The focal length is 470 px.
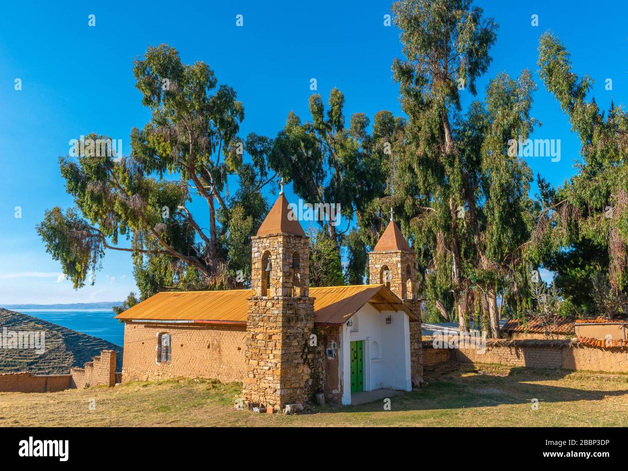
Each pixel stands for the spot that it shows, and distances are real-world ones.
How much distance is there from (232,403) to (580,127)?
2082cm

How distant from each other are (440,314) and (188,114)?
2348 cm

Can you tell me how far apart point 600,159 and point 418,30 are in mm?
13112

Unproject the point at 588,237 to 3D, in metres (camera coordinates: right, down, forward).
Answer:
(13.55, 0.10, 23.05)

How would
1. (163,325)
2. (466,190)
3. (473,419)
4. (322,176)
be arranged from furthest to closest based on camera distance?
(322,176) → (466,190) → (163,325) → (473,419)

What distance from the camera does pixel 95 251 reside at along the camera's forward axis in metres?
31.7

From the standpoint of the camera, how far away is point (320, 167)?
1515 inches

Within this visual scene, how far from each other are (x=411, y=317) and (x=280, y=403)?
7.22 metres

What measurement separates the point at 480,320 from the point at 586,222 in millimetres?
7670

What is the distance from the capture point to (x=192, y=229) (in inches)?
1396

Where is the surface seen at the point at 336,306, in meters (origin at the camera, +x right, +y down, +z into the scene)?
(0.78, 2.48, 16.36)

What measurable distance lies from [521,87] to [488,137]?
313 cm

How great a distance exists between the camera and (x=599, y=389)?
17.8 m

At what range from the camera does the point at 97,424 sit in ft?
41.2

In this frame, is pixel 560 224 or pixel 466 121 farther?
pixel 466 121

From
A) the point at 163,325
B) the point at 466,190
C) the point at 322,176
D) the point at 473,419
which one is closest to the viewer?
the point at 473,419

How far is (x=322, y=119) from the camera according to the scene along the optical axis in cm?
3925

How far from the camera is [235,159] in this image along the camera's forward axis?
33.8 meters

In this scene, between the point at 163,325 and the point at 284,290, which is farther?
the point at 163,325

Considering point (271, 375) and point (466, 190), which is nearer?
point (271, 375)

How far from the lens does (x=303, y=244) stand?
51.1ft

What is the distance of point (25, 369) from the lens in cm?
4047

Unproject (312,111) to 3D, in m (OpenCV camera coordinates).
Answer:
(-0.11, -10.41, 39.19)
